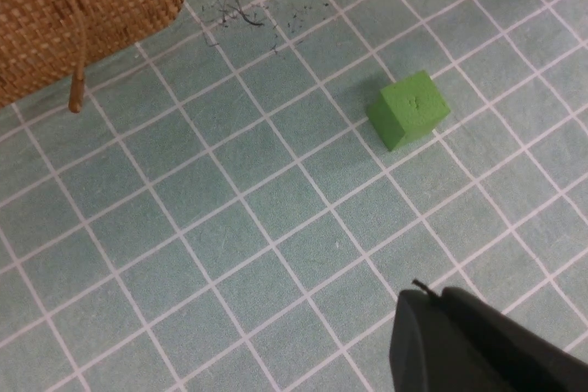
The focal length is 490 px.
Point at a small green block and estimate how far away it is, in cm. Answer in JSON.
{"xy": [409, 110], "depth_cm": 32.9}
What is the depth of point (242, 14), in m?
0.393
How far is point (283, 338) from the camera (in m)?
0.319
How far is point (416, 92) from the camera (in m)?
0.333
